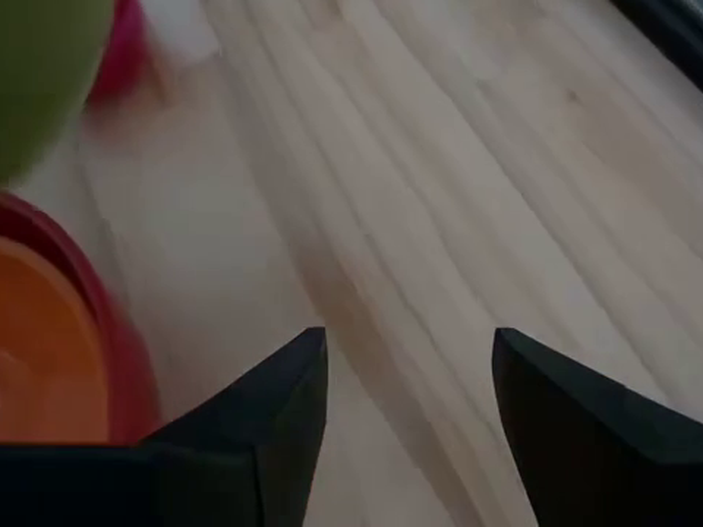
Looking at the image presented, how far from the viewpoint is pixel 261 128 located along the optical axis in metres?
0.35

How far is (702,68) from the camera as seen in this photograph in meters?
0.28

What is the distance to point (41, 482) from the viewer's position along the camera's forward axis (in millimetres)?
36

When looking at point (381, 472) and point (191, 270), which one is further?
point (191, 270)

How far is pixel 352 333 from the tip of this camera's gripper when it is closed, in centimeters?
17.7

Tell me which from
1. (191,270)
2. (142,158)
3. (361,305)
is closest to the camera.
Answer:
(361,305)

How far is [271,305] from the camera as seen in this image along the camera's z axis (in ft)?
0.98

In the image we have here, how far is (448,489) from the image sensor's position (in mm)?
246

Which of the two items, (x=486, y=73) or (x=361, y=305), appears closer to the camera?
(x=361, y=305)

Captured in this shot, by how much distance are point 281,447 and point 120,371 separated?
14.7 centimetres

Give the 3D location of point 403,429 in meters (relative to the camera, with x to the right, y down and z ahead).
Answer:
(0.029, 0.091, 0.260)

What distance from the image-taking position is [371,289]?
0.29 metres

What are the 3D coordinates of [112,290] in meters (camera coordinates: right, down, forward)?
(-0.162, 0.018, 0.327)

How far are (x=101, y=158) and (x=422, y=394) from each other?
294 mm

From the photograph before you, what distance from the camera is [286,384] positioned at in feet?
0.25

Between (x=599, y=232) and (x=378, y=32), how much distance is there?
8.40 inches

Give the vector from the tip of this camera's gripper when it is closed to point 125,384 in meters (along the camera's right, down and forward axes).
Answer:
(-0.104, 0.029, 0.082)

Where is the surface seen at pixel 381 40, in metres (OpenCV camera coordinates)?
(0.022, -0.165, 0.350)

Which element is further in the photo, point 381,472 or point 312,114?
point 312,114

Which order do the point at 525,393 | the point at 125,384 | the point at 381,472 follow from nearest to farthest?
the point at 525,393 < the point at 125,384 < the point at 381,472

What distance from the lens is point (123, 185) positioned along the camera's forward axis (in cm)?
35.4

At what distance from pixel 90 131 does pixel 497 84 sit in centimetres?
31.0

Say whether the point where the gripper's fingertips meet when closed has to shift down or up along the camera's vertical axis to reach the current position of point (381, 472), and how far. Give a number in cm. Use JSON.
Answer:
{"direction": "down", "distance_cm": 9.4}

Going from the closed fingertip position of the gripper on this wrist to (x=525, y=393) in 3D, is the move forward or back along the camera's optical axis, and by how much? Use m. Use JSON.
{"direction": "back", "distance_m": 0.022}

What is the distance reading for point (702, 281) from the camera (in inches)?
9.99

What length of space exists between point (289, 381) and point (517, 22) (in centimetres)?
34.2

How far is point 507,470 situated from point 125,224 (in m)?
0.29
